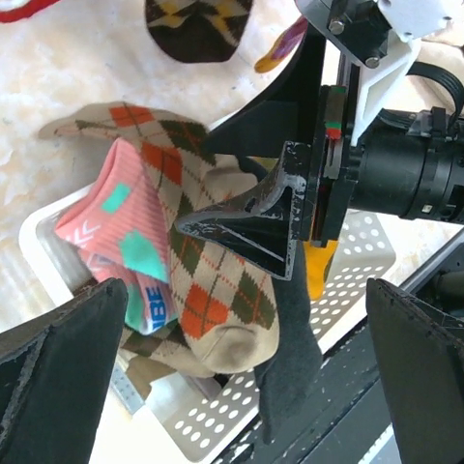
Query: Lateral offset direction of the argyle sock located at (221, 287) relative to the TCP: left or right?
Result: Hmm, left.
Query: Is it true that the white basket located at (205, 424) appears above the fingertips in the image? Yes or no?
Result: No.
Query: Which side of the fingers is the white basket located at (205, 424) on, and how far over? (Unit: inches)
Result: For the white basket located at (205, 424): 1.2 inches to the left.
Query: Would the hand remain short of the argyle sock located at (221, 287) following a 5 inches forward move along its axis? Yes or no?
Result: No.
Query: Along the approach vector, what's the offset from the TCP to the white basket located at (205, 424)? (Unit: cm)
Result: About 1.4 centimeters, forward only.
